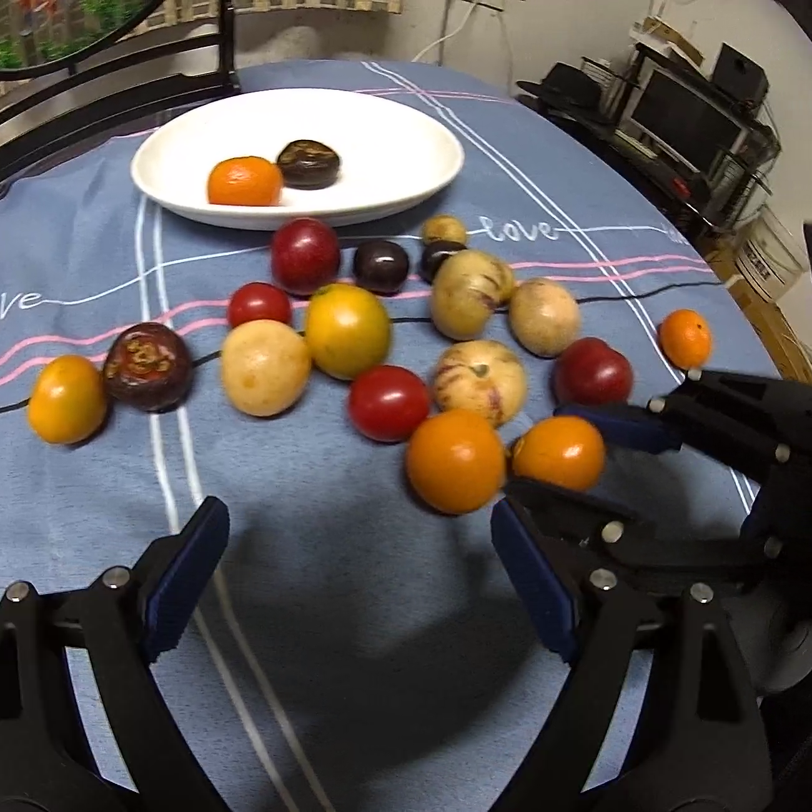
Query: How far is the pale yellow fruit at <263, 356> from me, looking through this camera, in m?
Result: Roughly 0.142 m from the viewpoint.
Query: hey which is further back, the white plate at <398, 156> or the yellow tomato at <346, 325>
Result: I'd go with the white plate.
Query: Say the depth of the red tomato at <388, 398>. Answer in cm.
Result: The red tomato at <388, 398> sits about 14.3 cm away.
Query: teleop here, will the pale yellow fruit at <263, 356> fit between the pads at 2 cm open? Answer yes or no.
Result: No
